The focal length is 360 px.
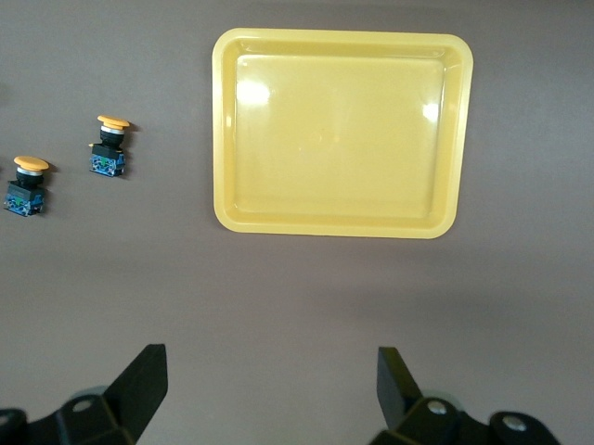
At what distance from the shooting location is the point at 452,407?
106mm

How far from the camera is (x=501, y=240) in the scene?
20.64 inches

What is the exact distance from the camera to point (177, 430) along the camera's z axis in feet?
1.965

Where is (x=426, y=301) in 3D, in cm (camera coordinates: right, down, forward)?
(19.3, 11.9, 54.5)

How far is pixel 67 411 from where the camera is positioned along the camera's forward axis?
0.336ft

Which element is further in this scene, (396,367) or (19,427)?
(396,367)

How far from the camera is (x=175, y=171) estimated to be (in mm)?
517

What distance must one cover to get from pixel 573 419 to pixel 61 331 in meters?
0.836

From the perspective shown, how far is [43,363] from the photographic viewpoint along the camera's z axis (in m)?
0.581

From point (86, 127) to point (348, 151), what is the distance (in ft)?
1.227

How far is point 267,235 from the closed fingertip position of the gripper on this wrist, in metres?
0.371

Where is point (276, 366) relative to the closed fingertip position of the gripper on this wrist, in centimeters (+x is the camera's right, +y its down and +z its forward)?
(-2.6, 16.8, 40.8)

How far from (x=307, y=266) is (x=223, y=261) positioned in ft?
0.417

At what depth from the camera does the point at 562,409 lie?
0.574 meters

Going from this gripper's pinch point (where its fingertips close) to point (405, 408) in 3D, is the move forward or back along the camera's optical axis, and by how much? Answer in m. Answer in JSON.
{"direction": "back", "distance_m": 0.050}

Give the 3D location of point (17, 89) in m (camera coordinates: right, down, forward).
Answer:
(-0.396, -0.189, 0.500)

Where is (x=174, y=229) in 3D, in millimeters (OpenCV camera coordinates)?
(-186, 8, 534)

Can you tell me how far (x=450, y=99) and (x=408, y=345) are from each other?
367mm

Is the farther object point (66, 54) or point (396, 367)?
point (66, 54)

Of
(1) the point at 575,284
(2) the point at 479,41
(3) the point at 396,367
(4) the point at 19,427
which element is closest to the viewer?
(4) the point at 19,427

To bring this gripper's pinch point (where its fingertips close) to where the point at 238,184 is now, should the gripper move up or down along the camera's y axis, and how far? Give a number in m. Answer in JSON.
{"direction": "up", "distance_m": 0.116}

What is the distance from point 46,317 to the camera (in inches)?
22.26

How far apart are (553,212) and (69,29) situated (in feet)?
2.378

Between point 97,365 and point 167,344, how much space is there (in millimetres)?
125

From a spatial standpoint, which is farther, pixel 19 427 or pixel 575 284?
pixel 575 284

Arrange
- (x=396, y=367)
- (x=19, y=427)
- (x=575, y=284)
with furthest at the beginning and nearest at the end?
(x=575, y=284)
(x=396, y=367)
(x=19, y=427)

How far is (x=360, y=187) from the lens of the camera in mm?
515
